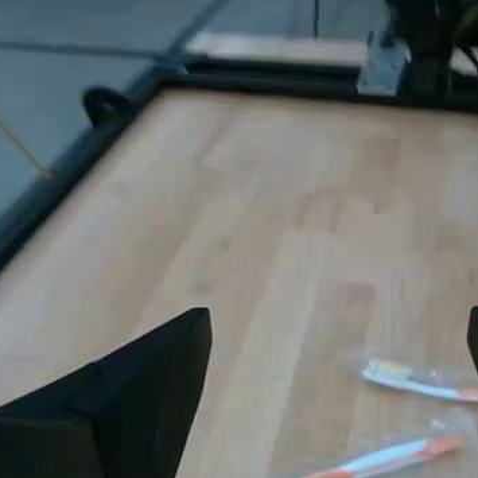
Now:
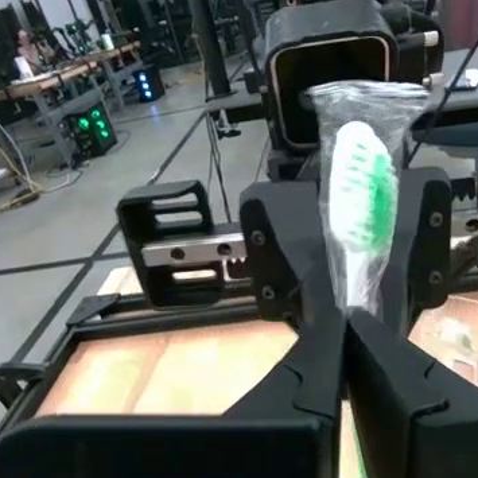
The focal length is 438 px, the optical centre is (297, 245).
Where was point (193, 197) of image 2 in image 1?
moved
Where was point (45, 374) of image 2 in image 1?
[128, 105]
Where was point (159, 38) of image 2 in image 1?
out of view
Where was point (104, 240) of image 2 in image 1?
[176, 38]
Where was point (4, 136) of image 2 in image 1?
out of view
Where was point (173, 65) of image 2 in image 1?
out of view
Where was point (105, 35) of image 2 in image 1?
out of view
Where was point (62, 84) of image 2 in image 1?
out of view
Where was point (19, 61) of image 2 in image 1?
out of view
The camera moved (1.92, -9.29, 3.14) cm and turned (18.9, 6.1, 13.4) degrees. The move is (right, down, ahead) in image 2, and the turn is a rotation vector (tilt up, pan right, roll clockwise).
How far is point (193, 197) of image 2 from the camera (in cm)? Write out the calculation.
Same point in image 1: it moved, so can't triangulate
Estimated depth ~ 19.5 cm
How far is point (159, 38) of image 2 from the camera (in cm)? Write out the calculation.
Same point in image 1: out of view, so can't triangulate
Estimated depth ~ 547.7 cm
